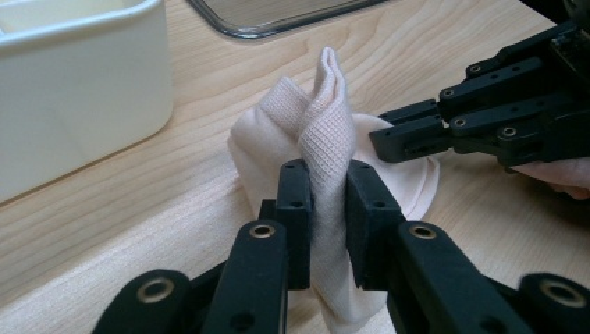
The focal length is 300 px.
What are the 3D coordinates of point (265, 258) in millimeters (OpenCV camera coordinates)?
(-6, 18, 61)

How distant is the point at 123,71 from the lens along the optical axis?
122 mm

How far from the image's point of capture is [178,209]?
151mm

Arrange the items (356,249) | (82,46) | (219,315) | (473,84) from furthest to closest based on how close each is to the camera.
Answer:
1. (473,84)
2. (82,46)
3. (356,249)
4. (219,315)

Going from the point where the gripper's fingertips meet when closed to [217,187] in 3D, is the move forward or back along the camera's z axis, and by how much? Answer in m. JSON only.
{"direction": "forward", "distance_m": 0.049}

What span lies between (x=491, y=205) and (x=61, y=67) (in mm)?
235

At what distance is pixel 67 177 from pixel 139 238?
49mm

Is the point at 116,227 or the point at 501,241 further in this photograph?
the point at 501,241

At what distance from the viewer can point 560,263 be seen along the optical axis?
18.2 centimetres

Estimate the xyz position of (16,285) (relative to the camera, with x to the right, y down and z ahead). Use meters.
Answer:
(-0.112, 0.048, 0.121)

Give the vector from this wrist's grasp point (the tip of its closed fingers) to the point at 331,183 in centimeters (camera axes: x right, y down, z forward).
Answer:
(0.2, -0.3, -1.9)

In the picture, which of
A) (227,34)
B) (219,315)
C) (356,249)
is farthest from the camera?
(227,34)

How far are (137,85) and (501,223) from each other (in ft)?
0.720

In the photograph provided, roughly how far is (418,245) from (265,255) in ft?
0.105

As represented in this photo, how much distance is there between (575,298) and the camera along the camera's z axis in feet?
0.171

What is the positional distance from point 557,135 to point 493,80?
0.151 feet

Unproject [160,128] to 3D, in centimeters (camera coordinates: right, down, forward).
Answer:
(-7.5, -2.2, 16.9)

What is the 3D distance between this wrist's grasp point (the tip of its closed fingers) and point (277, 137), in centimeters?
2.5

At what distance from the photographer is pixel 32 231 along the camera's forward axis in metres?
0.132

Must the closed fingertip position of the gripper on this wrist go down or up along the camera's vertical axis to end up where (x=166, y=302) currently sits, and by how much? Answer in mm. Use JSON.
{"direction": "down", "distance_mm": 16}

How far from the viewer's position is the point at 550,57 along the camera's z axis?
151 mm

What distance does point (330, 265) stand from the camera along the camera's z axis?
0.312ft

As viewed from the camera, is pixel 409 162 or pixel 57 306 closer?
pixel 57 306

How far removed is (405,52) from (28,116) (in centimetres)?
26.6

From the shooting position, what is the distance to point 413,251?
0.203 feet

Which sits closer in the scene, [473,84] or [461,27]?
[473,84]

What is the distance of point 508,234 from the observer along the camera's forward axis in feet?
0.609
